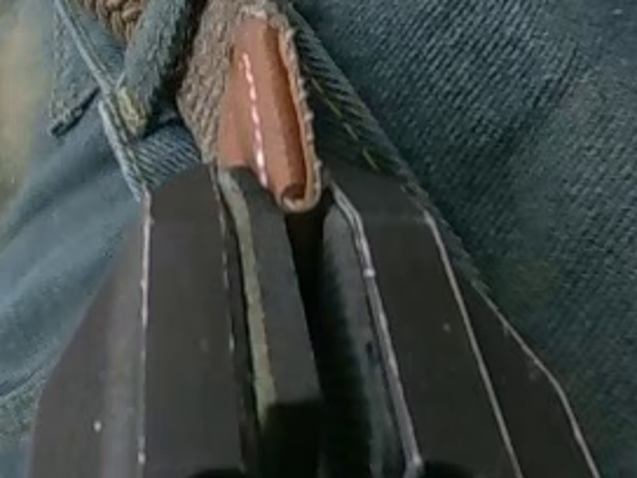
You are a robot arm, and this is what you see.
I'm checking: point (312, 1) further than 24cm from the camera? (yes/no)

No.

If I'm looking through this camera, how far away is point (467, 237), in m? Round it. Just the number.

0.10

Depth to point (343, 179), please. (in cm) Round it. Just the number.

8

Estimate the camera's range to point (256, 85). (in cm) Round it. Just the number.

9

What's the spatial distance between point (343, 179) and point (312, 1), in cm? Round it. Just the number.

4

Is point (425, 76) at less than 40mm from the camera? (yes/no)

No.

